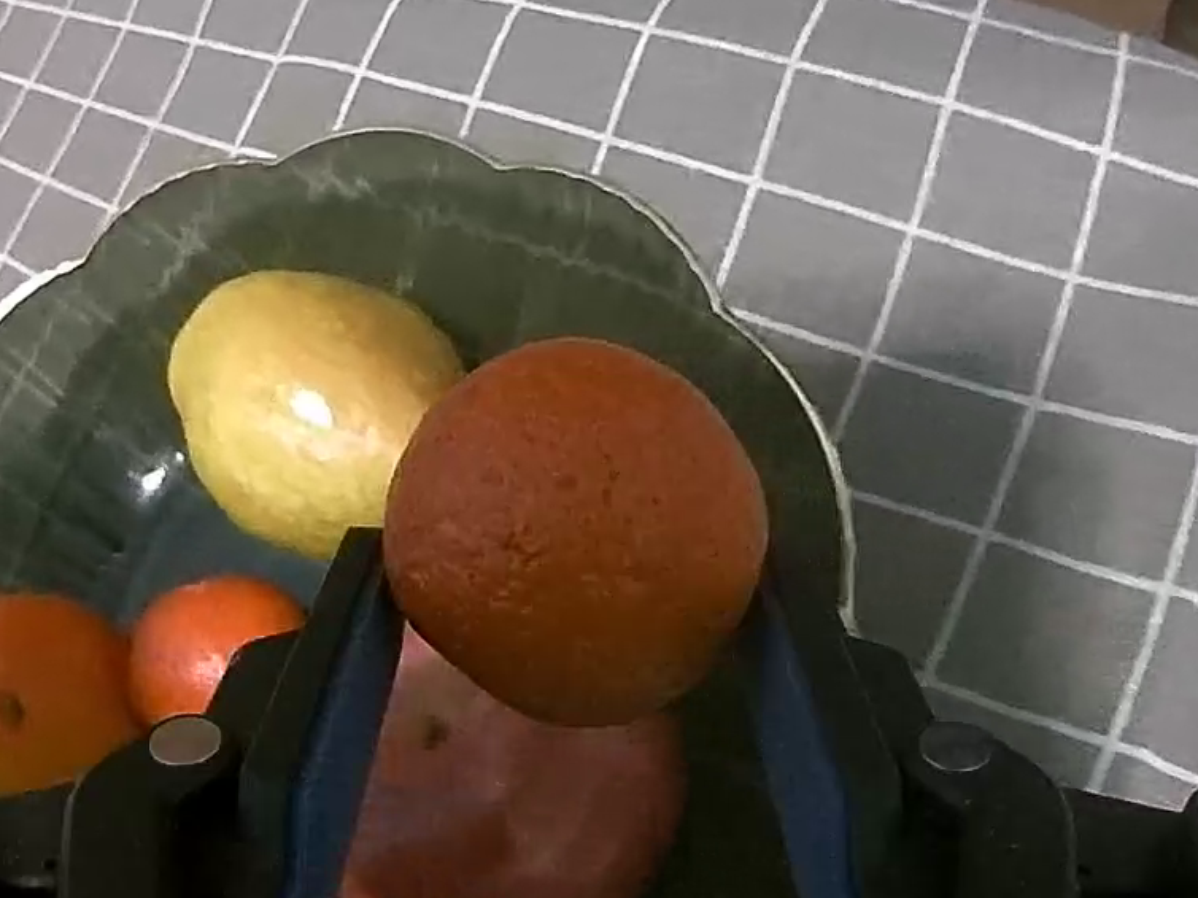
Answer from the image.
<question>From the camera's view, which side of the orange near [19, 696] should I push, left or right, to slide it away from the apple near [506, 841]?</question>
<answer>Right</answer>
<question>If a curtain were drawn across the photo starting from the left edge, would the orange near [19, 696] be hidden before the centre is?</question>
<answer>Yes</answer>
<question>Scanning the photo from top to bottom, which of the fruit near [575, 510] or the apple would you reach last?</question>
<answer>The apple</answer>
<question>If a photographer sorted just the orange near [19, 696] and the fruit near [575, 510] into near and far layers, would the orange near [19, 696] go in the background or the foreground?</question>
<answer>The background</answer>
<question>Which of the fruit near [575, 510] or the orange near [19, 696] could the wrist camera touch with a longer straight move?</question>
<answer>The orange</answer>
